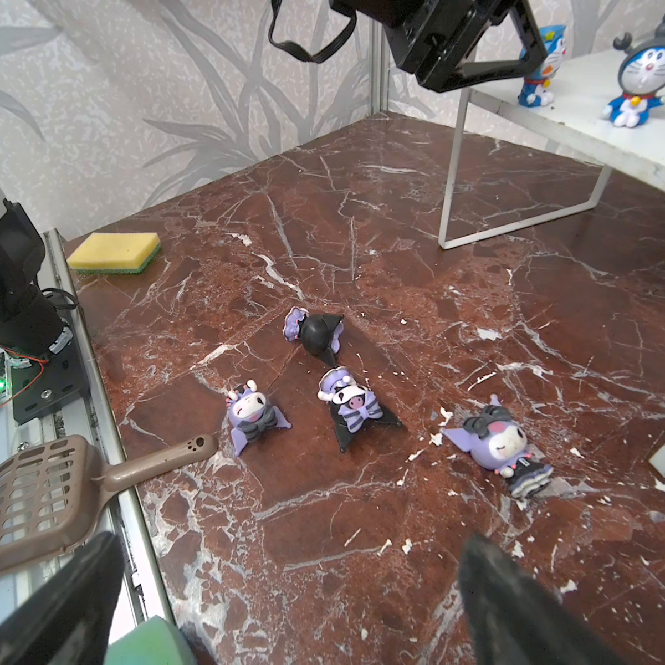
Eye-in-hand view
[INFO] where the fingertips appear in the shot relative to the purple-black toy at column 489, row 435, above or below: below
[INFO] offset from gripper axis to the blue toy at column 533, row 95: right 196 mm, then up 112 mm
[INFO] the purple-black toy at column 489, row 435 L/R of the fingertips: right
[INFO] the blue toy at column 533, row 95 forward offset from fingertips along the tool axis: 273 mm
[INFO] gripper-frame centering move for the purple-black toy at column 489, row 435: right 144 mm, then down 87 mm
